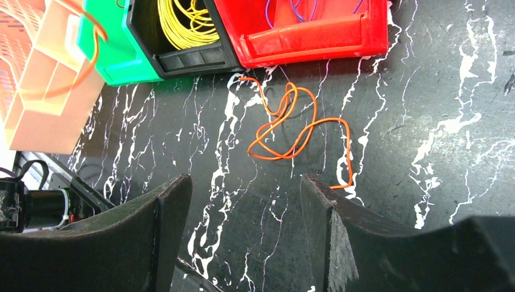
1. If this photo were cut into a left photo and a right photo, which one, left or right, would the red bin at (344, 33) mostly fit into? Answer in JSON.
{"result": "right"}
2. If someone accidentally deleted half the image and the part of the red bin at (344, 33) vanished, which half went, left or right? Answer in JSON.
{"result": "right"}
